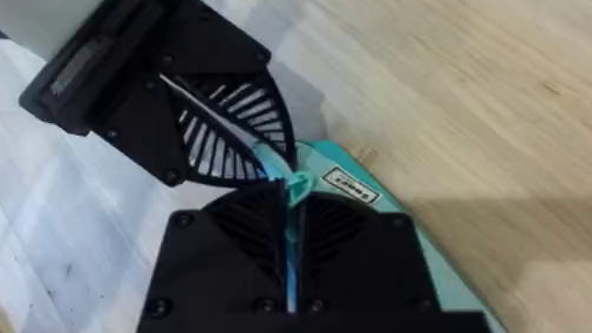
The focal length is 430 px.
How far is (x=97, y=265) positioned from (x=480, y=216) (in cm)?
28.9

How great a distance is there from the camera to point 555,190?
0.257 m

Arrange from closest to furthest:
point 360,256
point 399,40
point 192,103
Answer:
1. point 360,256
2. point 192,103
3. point 399,40

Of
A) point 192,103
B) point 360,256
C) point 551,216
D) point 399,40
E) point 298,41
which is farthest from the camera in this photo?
point 298,41

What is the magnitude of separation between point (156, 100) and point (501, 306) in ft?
0.745

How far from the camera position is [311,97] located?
1.019 feet

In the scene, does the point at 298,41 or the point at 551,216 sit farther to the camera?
the point at 298,41

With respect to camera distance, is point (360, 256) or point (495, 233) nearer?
point (360, 256)

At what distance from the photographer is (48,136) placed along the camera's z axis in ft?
1.248

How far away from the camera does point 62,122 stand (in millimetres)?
193

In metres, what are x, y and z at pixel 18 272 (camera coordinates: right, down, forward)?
(-0.241, 0.092, 0.369)

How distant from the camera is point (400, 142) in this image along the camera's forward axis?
0.944ft

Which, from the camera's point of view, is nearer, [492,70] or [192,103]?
[192,103]

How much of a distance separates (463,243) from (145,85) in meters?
0.206

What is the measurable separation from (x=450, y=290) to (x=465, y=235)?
4.4cm

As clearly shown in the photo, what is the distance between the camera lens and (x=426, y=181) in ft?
0.918

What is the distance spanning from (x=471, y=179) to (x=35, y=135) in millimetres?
367

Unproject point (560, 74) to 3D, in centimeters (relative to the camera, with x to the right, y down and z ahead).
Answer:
(16.2, -5.7, 26.4)

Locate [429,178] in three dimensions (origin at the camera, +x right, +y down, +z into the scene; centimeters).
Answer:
(8.6, 0.8, 27.9)

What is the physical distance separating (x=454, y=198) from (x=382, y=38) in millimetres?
121

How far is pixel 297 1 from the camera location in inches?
12.78

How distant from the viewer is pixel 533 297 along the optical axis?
0.254 metres

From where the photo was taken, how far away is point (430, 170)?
0.917 ft
